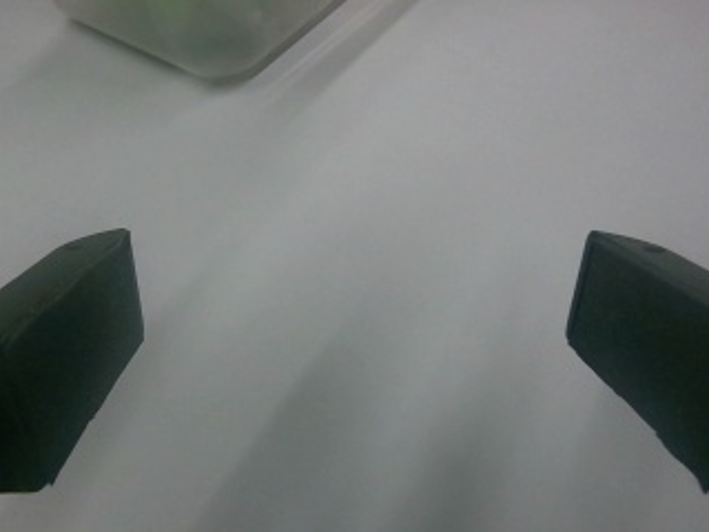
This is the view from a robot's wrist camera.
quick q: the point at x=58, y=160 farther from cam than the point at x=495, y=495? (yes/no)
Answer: Yes
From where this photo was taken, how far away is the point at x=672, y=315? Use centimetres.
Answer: It's about 7.5 cm away.
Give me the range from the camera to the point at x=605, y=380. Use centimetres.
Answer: Approximately 9.0 cm.
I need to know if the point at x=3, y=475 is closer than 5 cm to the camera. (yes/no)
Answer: No
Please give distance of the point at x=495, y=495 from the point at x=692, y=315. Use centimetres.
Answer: 6.6 cm
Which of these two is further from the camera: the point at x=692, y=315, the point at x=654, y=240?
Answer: My answer is the point at x=654, y=240.
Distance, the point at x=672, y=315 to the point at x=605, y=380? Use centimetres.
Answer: Around 2.0 cm.
